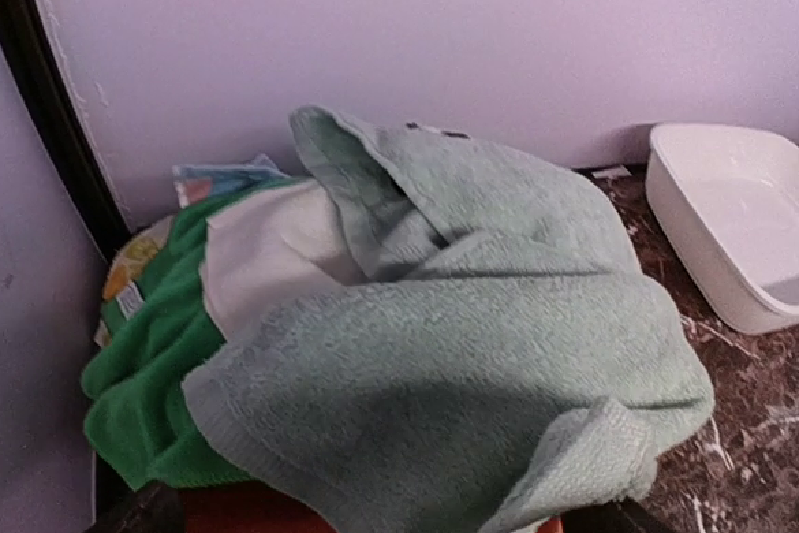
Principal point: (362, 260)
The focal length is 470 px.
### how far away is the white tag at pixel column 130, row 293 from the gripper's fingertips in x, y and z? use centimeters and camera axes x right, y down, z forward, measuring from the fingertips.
(-19.0, -2.7, 25.5)

